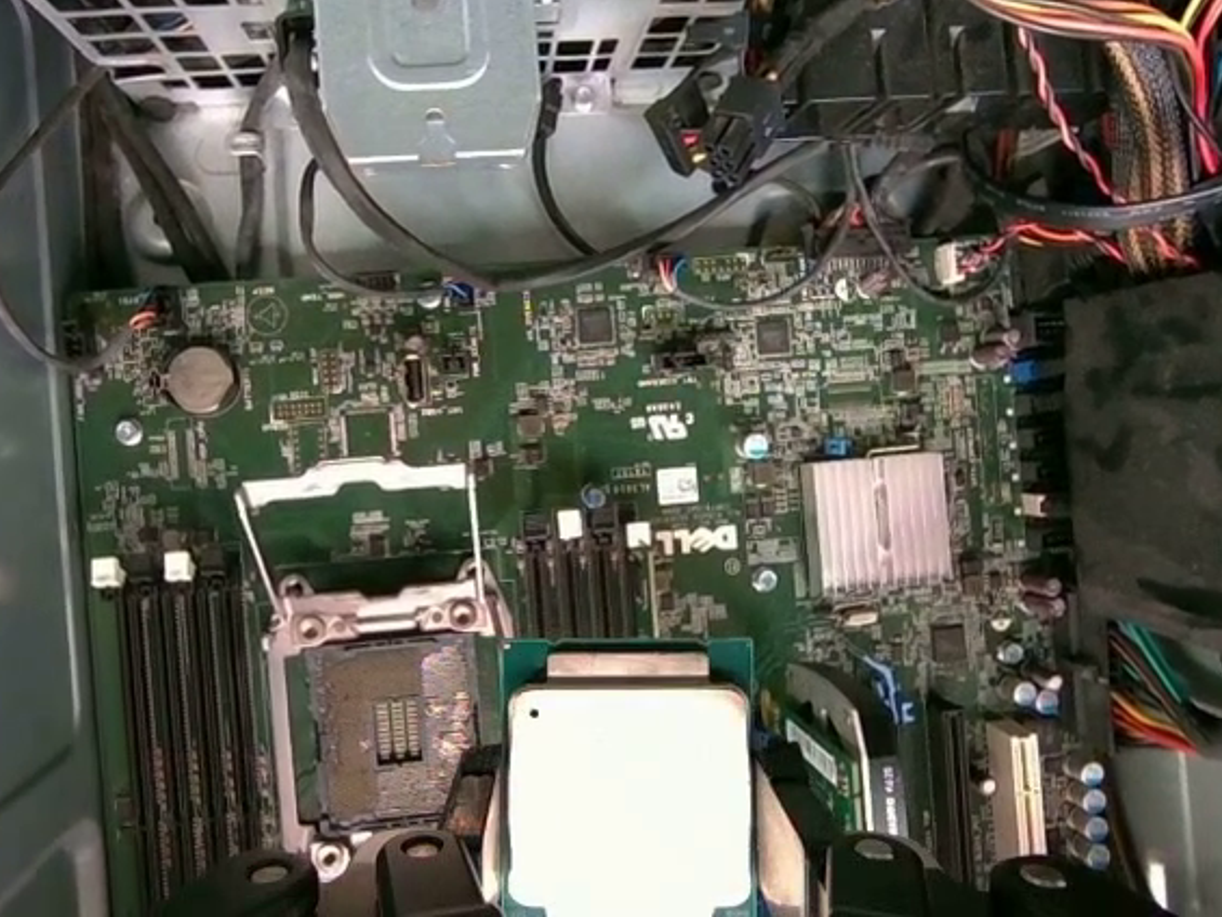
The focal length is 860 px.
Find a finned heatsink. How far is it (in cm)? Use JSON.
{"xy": [874, 511], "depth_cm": 27.3}
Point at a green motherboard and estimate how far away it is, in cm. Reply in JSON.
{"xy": [634, 418], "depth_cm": 27.6}
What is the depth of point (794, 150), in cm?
26.0
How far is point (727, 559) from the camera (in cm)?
27.8
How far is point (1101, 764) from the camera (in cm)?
28.1
